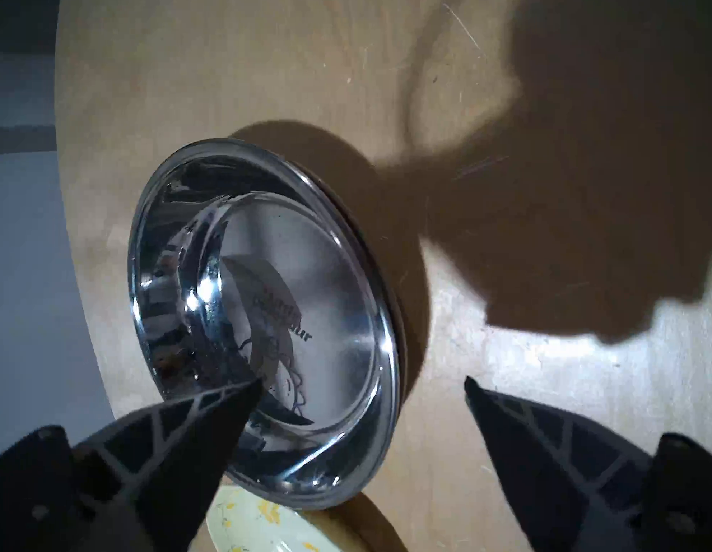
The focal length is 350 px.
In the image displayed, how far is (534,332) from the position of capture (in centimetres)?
14.3

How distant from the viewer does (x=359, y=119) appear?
6.51 inches

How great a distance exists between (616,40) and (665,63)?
0.020 m

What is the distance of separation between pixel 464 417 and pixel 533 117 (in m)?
0.138

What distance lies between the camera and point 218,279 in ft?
0.710

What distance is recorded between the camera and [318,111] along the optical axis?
0.175 m

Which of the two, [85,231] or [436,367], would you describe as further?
[85,231]

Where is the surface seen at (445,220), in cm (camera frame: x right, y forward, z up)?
(3.9, 15.4, 2.5)

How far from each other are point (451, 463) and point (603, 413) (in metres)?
0.081

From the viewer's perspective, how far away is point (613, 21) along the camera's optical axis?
10.5cm

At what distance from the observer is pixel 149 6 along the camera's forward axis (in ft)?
0.759

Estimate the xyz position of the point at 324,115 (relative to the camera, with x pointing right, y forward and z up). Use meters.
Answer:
(-0.016, 0.175, 0.081)

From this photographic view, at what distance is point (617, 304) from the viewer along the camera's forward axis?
0.125 metres

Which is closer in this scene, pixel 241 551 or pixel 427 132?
pixel 427 132

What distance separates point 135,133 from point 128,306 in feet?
0.532

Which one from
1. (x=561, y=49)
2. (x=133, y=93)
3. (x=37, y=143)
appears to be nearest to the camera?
(x=561, y=49)

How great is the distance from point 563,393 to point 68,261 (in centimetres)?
148.4

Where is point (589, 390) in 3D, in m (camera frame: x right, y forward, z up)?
(0.098, 0.135, -0.048)

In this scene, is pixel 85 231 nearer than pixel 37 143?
Yes

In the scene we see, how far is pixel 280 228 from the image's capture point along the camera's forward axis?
178 millimetres

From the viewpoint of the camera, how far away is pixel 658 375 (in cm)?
11.9

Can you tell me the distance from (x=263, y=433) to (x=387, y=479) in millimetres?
82

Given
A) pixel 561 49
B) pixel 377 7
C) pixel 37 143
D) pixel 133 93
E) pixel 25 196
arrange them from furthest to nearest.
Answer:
pixel 37 143 > pixel 25 196 > pixel 133 93 > pixel 377 7 > pixel 561 49
